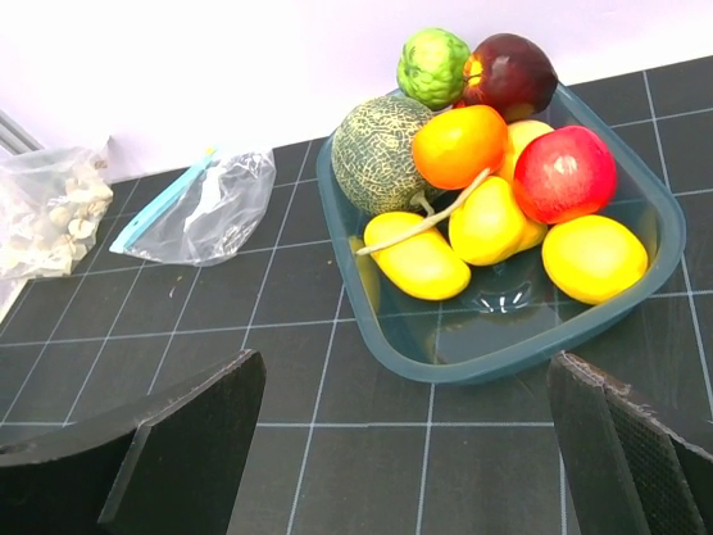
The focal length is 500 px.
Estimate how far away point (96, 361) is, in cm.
58.5
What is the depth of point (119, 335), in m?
0.596
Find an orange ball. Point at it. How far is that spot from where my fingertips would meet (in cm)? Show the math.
Where the fingertips would meet: at (402, 368), depth ≈ 14.9 cm
Orange ball: at (463, 141), depth ≈ 40.0 cm
Forward = object depth − fingertip depth = 40.0 − 14.9 = 25.1 cm
Right of the fingertips ≈ 4.4 cm
Down from the fingertips ≈ -15.0 cm
Straight-line distance = √(forward² + right² + down²) = √(25.1² + 4.4² + (-15.0)²) = 29.6 cm
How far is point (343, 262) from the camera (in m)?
0.434
